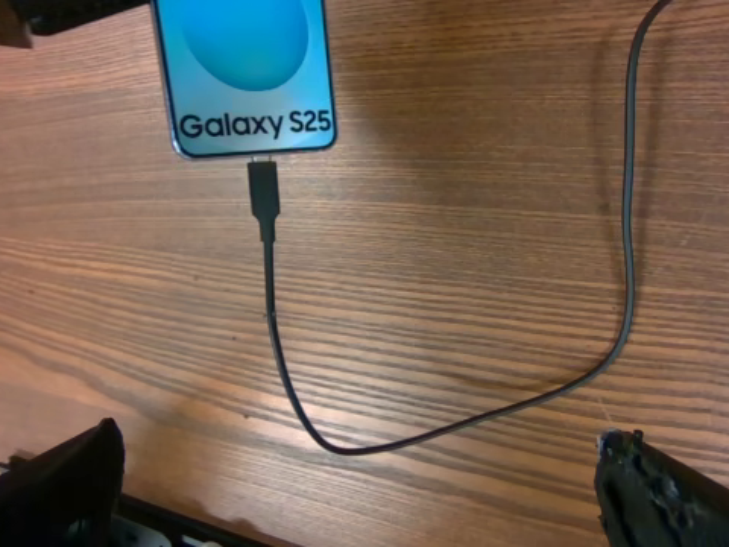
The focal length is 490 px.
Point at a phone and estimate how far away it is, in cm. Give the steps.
Pixel: (242, 46)
Opposite edges: (165, 81), (329, 67)
Apparent size = √((329 − 165)² + (81 − 67)²) = 165 px
Physical size ≈ 6.7 cm
Distance from the camera = focal length × physical size / apparent size = 490 × 6.7 / 165 = 19.9 cm
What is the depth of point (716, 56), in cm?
21.9
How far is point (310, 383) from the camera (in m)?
0.342
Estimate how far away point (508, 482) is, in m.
0.296
